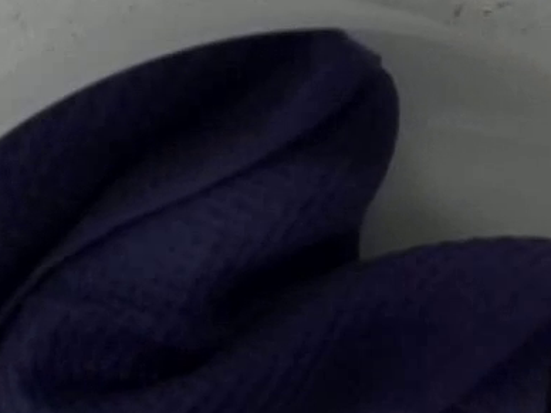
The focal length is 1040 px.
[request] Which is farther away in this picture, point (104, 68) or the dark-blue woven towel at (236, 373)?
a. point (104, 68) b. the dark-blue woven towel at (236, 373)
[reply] a.
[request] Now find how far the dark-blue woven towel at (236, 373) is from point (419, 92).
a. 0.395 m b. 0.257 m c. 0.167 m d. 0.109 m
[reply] d.
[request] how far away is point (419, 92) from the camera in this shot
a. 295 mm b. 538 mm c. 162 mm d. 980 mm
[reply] a.
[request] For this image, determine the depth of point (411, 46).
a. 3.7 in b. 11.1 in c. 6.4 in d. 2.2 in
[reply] b.
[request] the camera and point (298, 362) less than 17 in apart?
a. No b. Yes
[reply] b.
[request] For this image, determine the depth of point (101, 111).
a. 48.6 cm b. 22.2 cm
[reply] b.
